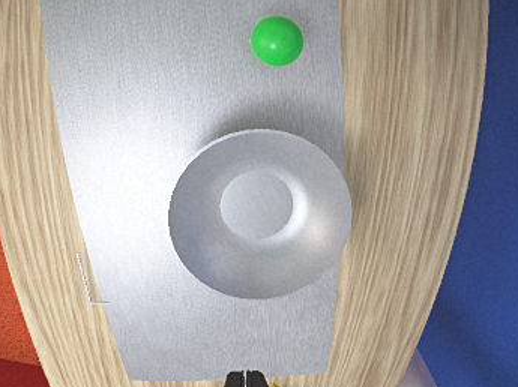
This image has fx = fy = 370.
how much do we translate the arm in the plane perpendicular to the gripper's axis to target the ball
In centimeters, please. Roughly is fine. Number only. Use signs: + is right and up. [4, 13]
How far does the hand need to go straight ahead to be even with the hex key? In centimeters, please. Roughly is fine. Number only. 26
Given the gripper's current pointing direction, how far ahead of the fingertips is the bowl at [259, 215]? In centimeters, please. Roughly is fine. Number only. 25
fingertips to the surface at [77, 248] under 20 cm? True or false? false
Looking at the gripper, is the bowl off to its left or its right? right
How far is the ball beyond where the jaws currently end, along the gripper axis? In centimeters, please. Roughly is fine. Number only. 21
